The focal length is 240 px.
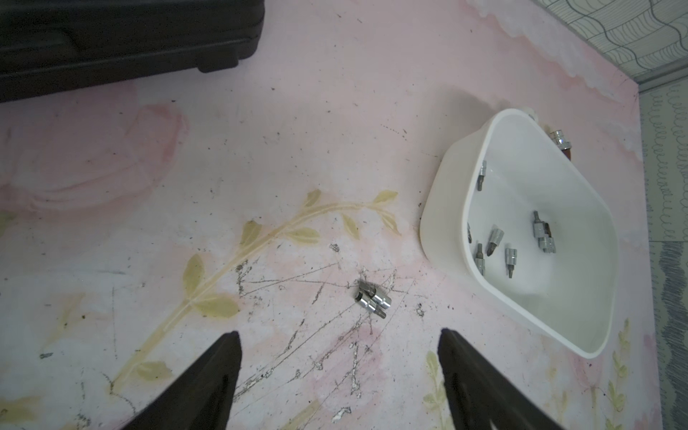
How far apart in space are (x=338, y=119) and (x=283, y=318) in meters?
0.167

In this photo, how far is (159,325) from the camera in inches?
6.23

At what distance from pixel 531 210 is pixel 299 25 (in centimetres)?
34.9

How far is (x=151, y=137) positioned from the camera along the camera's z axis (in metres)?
0.165

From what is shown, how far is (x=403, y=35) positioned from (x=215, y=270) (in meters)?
0.286

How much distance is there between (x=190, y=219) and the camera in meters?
0.170

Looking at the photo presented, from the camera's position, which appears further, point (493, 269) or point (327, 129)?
point (493, 269)

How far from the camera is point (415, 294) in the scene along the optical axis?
24.2 centimetres

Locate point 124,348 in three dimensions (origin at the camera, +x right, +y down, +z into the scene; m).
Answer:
(-0.134, 0.081, 0.150)

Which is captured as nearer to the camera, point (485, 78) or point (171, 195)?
point (171, 195)

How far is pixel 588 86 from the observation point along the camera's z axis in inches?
16.87

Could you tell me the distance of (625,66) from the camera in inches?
20.65

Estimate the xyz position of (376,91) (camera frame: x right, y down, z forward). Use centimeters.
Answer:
(3.7, -11.1, 24.4)

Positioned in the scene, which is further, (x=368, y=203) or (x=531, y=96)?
(x=531, y=96)

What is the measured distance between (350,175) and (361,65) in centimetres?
10.6

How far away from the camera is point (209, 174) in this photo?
6.99 inches

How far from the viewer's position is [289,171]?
0.662ft

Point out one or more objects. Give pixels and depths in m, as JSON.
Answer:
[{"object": "white storage box", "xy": [442, 209], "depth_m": 0.216}]
